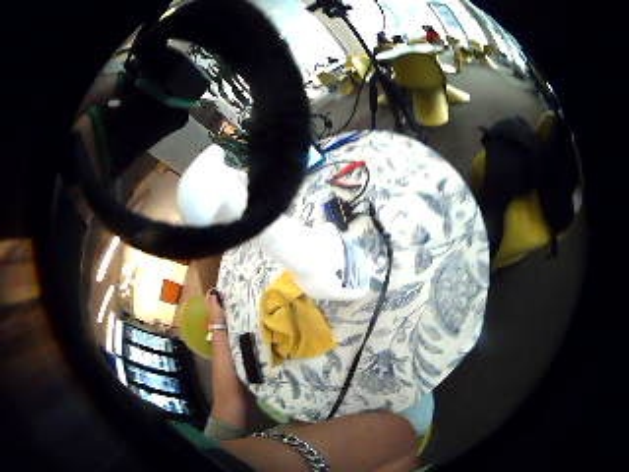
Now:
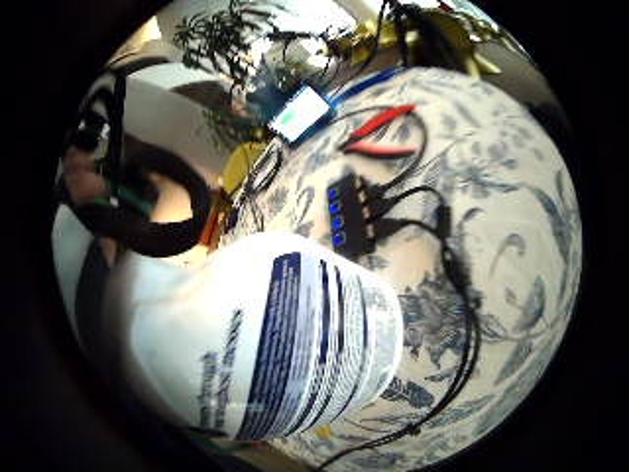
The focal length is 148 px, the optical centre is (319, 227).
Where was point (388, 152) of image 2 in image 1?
[351, 185]
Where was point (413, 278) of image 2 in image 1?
[360, 232]
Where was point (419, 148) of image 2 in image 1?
[364, 183]
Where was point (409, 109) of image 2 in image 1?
[363, 163]
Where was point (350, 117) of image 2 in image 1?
[334, 164]
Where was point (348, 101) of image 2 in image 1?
[333, 152]
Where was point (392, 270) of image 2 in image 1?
[352, 231]
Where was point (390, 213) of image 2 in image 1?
[352, 211]
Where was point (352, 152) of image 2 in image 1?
[334, 184]
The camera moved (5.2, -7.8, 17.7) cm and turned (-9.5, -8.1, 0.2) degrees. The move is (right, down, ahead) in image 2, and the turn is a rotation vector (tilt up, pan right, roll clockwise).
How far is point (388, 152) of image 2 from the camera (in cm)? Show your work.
In image 1: (351, 185)
Lens distortion: too large to triangulate
Depth by eye ≈ 15.0 cm
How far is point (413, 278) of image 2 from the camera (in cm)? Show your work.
In image 1: (360, 232)
Lens distortion: too large to triangulate
Depth by eye ≈ 10.0 cm
